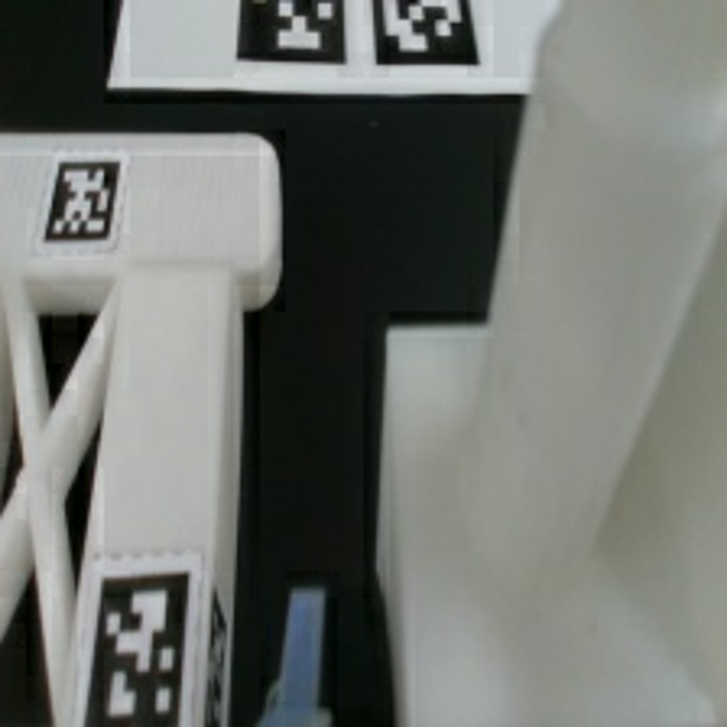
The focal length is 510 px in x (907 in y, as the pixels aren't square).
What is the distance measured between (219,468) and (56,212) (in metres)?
0.081

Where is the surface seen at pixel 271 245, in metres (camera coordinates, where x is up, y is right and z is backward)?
(0.021, -0.032, -0.168)

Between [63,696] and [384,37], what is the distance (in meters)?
0.190

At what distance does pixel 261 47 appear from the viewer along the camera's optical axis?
0.228 meters

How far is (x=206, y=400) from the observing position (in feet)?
0.448

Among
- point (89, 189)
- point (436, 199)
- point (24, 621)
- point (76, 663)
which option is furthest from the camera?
point (436, 199)

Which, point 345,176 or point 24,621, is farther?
point 345,176

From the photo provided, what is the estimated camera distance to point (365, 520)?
0.524ft

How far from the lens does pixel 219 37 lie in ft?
0.750

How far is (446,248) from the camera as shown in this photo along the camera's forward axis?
0.650ft

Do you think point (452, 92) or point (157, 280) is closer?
point (157, 280)

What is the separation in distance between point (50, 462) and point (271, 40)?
0.139 metres

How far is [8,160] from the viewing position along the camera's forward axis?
0.550 feet

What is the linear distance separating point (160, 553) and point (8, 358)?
0.074m

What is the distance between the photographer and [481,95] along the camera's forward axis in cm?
22.8

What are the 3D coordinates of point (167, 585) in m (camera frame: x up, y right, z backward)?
(-0.030, -0.047, -0.119)

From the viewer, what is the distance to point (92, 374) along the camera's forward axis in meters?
0.146

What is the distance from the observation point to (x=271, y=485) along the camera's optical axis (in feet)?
0.530

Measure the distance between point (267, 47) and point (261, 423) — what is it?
0.357ft

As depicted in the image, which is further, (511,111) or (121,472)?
(511,111)

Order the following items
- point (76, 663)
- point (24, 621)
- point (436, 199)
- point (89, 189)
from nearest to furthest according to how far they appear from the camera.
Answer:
point (76, 663) → point (24, 621) → point (89, 189) → point (436, 199)

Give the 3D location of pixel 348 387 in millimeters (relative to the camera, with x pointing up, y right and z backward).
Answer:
(-6, -7, -175)
